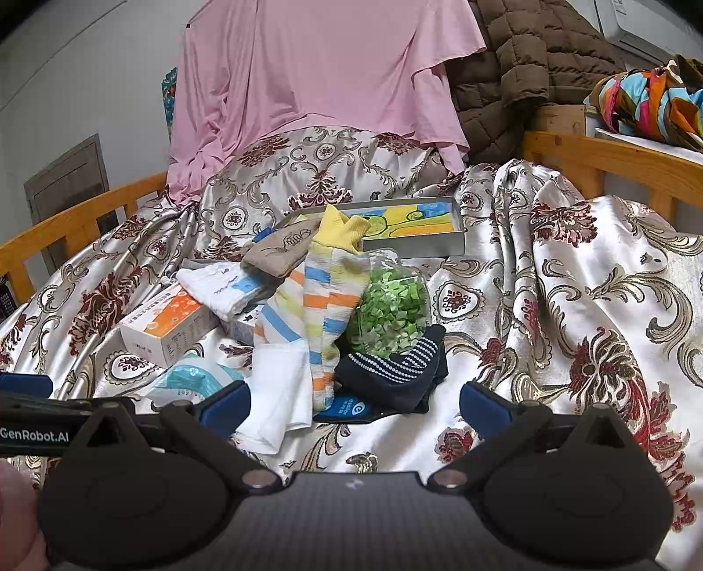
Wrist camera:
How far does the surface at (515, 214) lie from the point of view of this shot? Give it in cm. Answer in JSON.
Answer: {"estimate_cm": 44.5}
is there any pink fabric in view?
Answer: Yes, hanging at the back.
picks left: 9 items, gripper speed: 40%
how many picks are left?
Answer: There are 9 items left to pick.
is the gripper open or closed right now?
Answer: The gripper is open, with its two fingers spread apart.
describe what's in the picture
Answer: A robot gripper faces a pile of socks, folded cloths, boxes and packets on a silvery patterned fabric, with a pink cloth and a brown quilted item behind.
